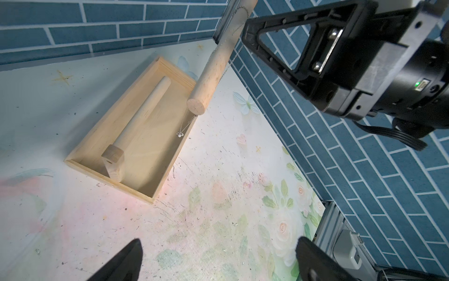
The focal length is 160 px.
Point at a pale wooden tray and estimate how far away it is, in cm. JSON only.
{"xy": [152, 152], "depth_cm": 34.2}
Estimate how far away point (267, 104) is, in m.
0.60
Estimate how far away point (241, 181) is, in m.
0.44
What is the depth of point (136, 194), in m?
0.28
